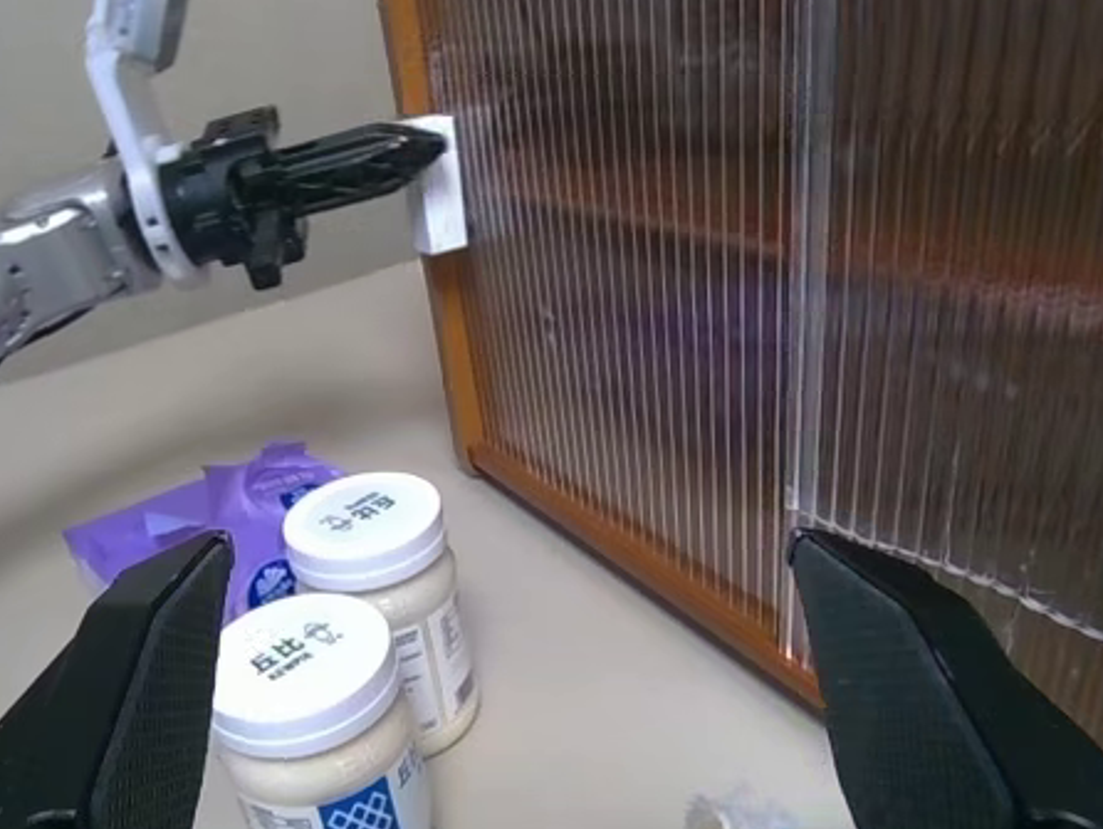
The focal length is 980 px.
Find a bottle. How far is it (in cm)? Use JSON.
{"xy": [312, 726], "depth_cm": 25.8}
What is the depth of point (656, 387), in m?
0.365
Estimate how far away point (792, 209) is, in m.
0.270
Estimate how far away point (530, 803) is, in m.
0.339
